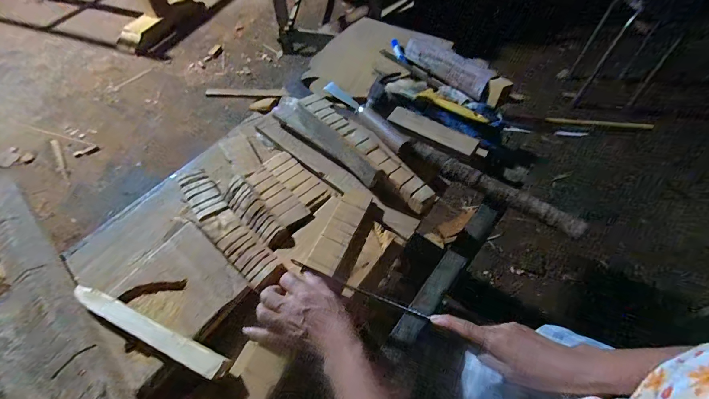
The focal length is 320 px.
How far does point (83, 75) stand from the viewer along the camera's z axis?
1.985 m

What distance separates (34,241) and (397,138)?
1.934 feet

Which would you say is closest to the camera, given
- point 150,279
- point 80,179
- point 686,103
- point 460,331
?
point 460,331

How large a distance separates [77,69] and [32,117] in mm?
383

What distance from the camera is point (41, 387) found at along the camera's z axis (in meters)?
0.363

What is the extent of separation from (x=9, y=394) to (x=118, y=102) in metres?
1.877

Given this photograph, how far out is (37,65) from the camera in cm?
204.0

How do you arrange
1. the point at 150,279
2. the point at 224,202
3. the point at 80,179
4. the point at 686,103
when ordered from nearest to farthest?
the point at 150,279
the point at 224,202
the point at 686,103
the point at 80,179

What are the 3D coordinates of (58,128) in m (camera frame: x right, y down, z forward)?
(-1.536, -0.370, 1.673)

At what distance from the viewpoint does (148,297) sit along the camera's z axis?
436 millimetres

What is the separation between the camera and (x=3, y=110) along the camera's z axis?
6.199 ft

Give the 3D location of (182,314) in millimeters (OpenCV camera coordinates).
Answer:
(-224, 150, 419)

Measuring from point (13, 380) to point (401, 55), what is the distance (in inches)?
33.41

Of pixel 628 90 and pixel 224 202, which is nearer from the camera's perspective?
pixel 224 202

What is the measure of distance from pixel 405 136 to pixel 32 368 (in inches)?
23.65

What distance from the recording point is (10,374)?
0.365 metres

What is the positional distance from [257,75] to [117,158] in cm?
94.6

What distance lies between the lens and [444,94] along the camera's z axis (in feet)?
2.216

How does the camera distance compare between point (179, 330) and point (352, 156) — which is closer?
point (179, 330)

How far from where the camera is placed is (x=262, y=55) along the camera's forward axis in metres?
2.023

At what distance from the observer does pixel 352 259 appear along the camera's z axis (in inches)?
18.38

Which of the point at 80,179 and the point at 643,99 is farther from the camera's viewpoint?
the point at 80,179

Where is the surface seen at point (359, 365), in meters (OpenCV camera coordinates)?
(0.005, 0.176, 0.341)
